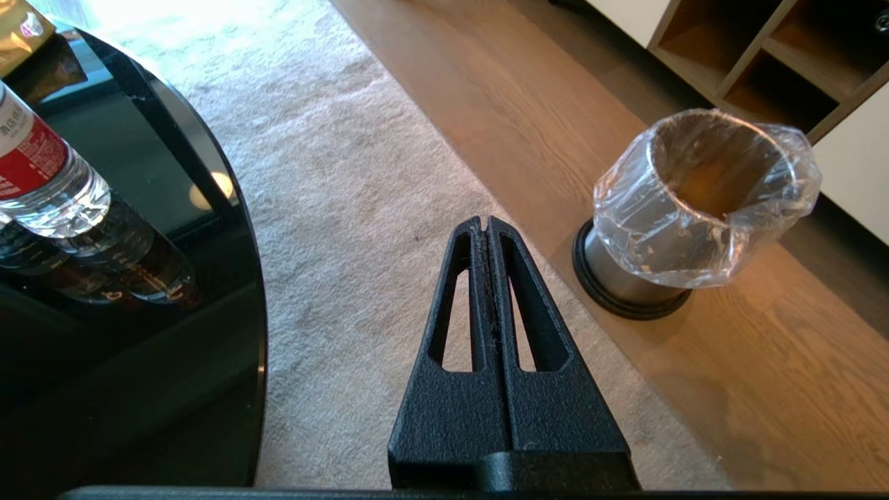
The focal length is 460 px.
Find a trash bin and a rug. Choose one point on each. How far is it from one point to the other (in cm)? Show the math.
Trash bin: at (711, 182), depth ≈ 70.8 cm
Rug: at (362, 189), depth ≈ 92.6 cm
Difference across the image ≈ 58.1 cm
Depth difference = 92.6 - 70.8 = 21.8 cm
Total distance = √(difference across the image² + depth difference²) = √(58.1² + 21.8²) = 62.1 cm
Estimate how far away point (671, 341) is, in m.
0.81
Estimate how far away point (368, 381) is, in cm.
75.5
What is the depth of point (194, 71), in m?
1.06
